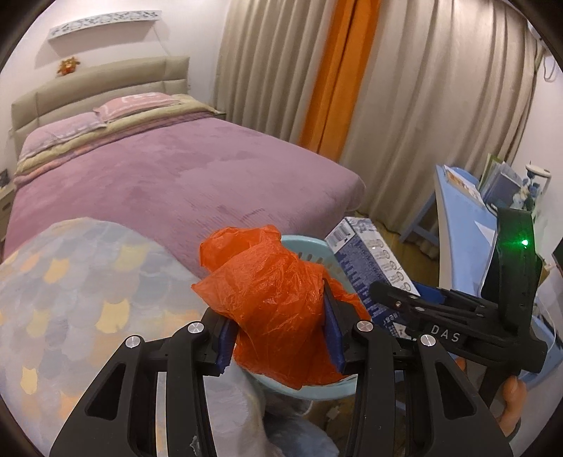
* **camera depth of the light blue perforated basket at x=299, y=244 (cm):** 38.0
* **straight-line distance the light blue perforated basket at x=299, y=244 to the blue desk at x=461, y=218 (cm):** 67.6
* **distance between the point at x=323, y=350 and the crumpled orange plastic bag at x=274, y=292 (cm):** 4.0
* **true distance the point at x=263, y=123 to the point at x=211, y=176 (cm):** 148.2
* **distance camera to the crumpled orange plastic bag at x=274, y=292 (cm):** 9.5
